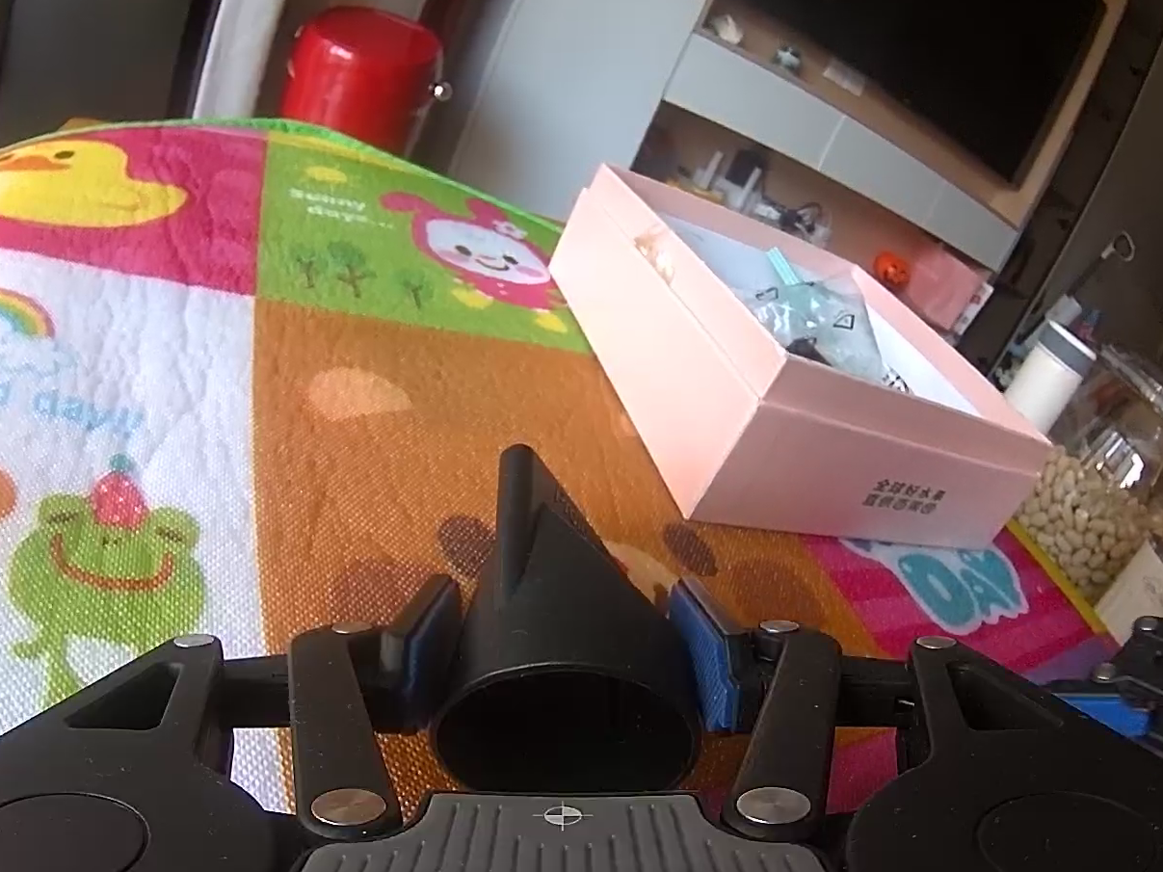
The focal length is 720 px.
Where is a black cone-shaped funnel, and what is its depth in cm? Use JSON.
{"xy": [558, 615], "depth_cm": 11.7}
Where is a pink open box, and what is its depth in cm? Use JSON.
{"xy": [789, 404], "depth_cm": 22.1}
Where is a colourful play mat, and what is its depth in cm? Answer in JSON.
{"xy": [75, 364], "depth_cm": 17.6}
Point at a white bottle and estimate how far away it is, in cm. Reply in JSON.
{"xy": [1050, 375], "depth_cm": 59.6}
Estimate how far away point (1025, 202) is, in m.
2.37
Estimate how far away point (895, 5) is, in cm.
176.7
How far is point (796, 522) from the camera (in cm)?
25.8
